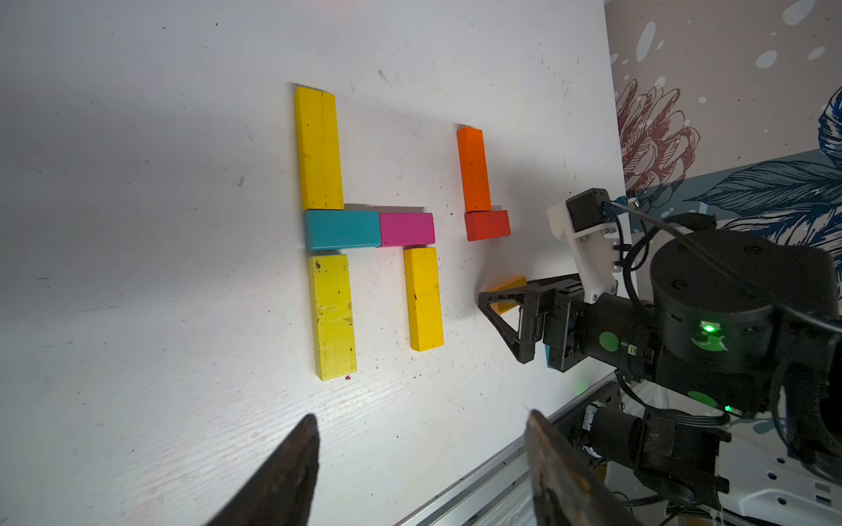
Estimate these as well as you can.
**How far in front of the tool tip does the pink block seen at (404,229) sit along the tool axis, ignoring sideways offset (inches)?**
7.5 inches.

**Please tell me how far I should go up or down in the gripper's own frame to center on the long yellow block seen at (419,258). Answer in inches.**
The up/down offset of the long yellow block seen at (419,258) from the tool axis, in the gripper's own frame, is 1.4 inches down.

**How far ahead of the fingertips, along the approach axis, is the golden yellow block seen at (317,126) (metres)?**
Still 0.187 metres.

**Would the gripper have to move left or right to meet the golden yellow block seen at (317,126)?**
Should be left.

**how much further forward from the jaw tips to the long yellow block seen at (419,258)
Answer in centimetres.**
18.4 centimetres forward.

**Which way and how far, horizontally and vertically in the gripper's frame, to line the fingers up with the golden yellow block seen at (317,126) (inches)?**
Move the gripper 3.2 inches left and 2.8 inches up.

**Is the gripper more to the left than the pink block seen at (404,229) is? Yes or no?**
No.

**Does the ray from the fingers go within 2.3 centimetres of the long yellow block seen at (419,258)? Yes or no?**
No.

